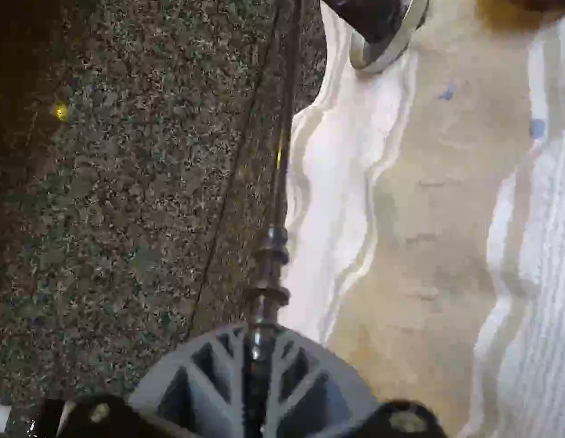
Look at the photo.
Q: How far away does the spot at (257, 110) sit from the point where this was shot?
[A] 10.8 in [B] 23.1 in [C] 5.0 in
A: [B]
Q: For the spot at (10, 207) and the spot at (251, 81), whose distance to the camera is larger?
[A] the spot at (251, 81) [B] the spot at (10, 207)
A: [A]
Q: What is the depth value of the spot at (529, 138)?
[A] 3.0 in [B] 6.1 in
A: [B]
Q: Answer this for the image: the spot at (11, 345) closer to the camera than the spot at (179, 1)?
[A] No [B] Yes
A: [B]
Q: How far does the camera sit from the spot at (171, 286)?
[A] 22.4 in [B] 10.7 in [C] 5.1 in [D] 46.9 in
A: [A]
